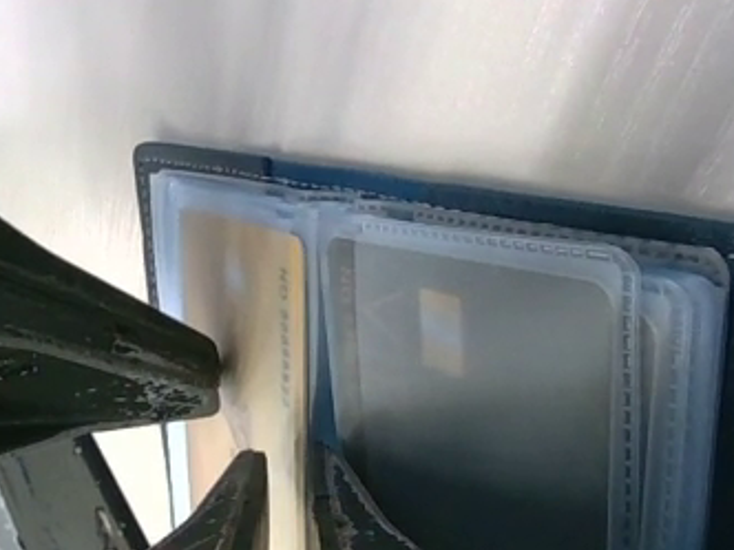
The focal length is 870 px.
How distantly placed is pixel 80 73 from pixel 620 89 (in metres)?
0.171

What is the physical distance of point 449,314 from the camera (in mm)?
116

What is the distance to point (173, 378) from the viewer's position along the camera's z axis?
0.158 metres

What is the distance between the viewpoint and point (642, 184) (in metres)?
0.098

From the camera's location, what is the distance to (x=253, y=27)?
0.157 meters

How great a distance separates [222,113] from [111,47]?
5.7cm

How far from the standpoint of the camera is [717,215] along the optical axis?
9.2 centimetres

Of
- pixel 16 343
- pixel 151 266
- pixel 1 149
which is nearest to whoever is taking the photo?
pixel 16 343

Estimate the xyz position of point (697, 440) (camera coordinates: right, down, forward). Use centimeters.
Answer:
(3.5, 1.8, 9.2)

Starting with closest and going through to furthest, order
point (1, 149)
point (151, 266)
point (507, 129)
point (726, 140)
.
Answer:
point (726, 140)
point (507, 129)
point (151, 266)
point (1, 149)

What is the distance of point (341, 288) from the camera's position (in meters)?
0.134

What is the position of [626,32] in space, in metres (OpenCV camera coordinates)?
(0.028, -0.026, 0.097)

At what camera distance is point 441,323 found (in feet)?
0.385

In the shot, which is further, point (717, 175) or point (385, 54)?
point (385, 54)

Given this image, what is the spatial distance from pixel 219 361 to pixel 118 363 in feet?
0.088

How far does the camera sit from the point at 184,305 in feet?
0.609

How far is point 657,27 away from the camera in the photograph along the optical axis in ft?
0.308

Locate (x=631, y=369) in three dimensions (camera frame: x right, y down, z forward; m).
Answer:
(0.029, 0.011, 0.096)

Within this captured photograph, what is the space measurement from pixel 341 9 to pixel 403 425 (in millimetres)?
64

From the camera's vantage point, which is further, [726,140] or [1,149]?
[1,149]

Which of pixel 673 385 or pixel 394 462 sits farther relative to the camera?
pixel 394 462

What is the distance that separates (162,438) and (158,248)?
0.060 meters
